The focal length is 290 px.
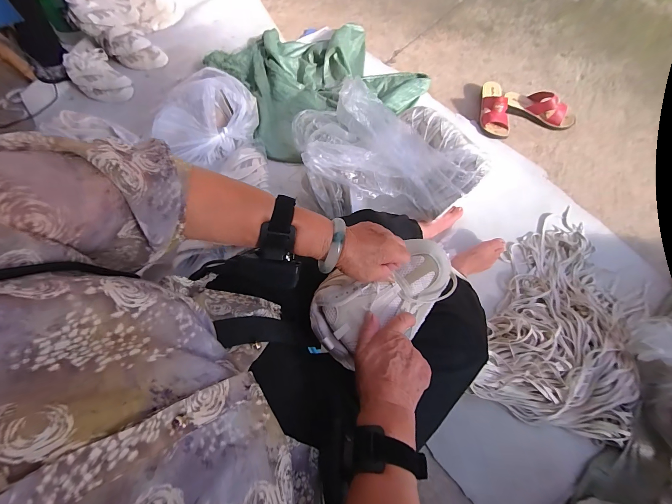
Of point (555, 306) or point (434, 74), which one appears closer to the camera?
point (555, 306)

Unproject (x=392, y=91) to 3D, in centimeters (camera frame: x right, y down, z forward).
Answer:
(20.1, -56.9, 103.2)

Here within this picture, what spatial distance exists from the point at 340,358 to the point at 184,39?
5.036 feet

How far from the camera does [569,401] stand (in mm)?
666

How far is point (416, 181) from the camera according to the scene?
0.779m

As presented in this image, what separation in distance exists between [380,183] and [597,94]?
957 mm

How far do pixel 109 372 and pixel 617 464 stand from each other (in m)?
0.981

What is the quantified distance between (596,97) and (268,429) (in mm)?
1469

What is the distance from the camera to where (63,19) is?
1221mm

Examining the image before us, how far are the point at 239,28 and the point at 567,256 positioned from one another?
4.826 feet

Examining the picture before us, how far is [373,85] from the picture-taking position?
106.0cm

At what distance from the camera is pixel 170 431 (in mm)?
174

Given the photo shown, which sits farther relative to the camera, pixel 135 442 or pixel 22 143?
pixel 22 143

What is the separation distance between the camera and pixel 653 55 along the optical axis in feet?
3.839

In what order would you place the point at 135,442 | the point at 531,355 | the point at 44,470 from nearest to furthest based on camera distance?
1. the point at 44,470
2. the point at 135,442
3. the point at 531,355

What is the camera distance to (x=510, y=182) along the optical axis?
92.7 cm

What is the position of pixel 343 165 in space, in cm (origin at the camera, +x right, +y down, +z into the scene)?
(2.0, -22.7, 76.0)

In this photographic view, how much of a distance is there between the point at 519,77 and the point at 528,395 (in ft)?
3.595

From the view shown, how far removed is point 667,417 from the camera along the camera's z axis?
2.099 ft

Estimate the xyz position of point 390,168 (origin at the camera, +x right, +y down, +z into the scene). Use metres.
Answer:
(0.149, -0.230, 0.799)

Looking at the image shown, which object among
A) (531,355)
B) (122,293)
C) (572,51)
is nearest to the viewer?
(122,293)

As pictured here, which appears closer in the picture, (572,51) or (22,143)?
(22,143)

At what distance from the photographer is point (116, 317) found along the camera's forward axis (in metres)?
0.185
